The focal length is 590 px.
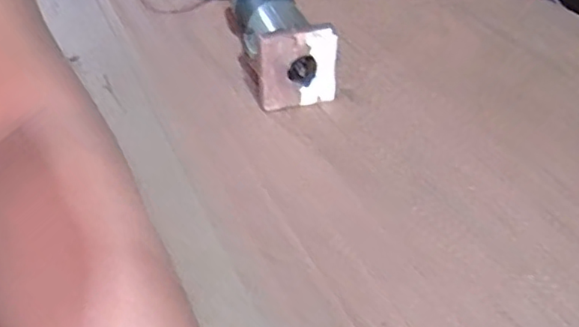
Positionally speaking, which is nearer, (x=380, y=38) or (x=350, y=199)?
(x=350, y=199)

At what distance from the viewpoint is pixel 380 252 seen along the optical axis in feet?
1.616

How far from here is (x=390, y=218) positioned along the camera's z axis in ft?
1.724

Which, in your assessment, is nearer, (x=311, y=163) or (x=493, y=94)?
(x=311, y=163)

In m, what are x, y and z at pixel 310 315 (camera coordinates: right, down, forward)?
(0.016, 0.114, 0.443)

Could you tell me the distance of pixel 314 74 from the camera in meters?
0.623

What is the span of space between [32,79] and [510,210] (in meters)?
0.413

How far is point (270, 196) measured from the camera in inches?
21.38

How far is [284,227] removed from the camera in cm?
51.4

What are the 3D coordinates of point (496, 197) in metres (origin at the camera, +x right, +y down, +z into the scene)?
(0.186, 0.031, 0.539)

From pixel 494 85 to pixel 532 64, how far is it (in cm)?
6.1

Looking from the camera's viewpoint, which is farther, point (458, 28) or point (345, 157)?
point (458, 28)

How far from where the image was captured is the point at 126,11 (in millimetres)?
828

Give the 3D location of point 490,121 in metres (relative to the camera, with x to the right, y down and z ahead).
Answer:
(0.209, -0.043, 0.622)

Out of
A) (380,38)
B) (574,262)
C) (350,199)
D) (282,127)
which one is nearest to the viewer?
(574,262)

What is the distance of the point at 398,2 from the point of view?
2.722ft

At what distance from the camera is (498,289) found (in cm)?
46.1

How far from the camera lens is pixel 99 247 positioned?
0.281m

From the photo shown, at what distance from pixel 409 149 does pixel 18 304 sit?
0.410 m

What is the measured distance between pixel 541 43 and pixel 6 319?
655 mm

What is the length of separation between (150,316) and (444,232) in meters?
0.304

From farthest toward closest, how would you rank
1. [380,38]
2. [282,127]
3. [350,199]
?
[380,38] > [282,127] > [350,199]

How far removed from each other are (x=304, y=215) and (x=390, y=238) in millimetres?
77
